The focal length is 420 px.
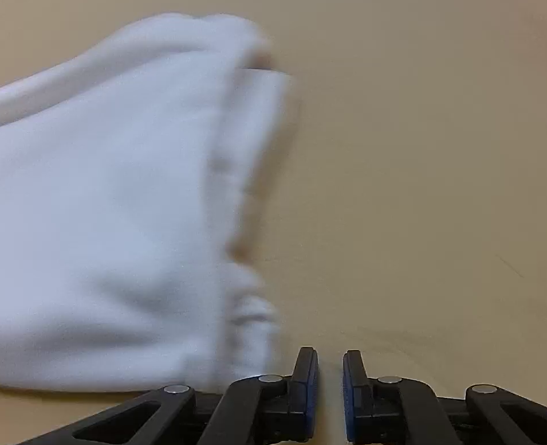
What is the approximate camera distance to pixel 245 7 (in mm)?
429

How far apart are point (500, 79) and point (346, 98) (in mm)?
131

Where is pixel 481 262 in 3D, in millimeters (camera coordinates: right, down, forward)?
(106, 19, 206)

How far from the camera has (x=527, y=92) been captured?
0.961ft

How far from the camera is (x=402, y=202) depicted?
0.236 m

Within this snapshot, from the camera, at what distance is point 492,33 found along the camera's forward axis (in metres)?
0.358

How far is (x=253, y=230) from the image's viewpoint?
9.33 inches

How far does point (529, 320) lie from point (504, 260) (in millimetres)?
36

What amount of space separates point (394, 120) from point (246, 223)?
12.6cm

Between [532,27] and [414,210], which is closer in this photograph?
[414,210]

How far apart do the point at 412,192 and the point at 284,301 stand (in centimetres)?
9.7

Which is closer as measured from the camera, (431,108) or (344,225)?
(344,225)

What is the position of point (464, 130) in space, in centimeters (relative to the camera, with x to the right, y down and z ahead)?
(12.5, -6.4, 26.9)

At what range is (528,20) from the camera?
1.251 ft

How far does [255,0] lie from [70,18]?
11.04 inches

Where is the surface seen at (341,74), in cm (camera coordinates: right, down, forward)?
(5.0, -11.4, 32.2)

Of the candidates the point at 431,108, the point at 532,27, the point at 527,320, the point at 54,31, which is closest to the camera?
the point at 527,320

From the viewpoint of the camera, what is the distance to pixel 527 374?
0.166 m

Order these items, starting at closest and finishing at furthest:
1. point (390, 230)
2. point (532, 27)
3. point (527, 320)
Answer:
1. point (527, 320)
2. point (390, 230)
3. point (532, 27)

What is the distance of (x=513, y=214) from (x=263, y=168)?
0.149 m

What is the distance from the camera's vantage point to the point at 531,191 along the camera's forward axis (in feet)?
0.758

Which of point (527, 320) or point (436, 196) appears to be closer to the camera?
point (527, 320)

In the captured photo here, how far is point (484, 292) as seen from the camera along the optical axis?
0.195 metres
